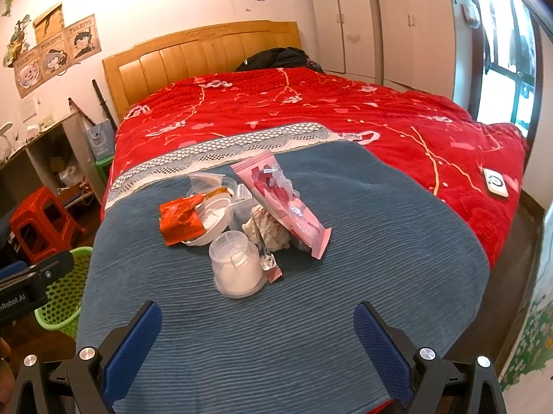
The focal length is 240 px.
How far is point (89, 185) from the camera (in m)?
1.378
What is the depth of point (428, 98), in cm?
84.8
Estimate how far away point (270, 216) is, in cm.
26.1
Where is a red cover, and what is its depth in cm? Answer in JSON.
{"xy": [425, 135], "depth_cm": 53.6}
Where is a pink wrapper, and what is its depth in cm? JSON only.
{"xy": [261, 173], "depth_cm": 23.8}
